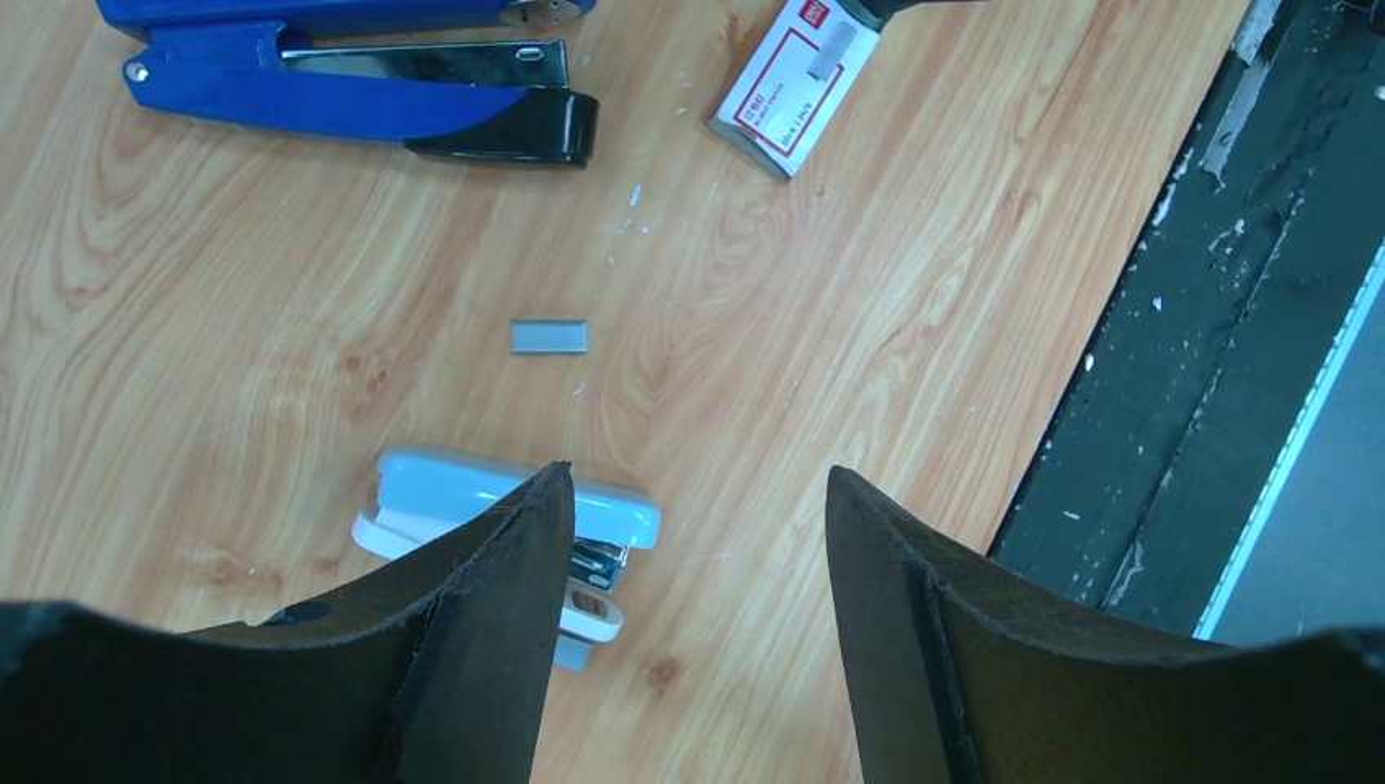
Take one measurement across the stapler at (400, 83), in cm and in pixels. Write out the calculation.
Actual span ≈ 13.7 cm
Edges: (128, 83), (567, 83)
Apparent span = 567 − 128 = 439 px
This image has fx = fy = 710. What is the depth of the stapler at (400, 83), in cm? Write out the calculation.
Depth = focal length × actual span ÷ apparent span = 710 × 13.7 ÷ 439 = 22.2 cm
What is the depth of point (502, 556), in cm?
9.5
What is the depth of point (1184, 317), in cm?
32.8
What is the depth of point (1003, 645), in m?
0.064
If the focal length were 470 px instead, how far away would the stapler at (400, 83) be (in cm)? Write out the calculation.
Depth = focal length × actual span ÷ apparent span = 470 × 13.7 ÷ 439 = 14.7 cm
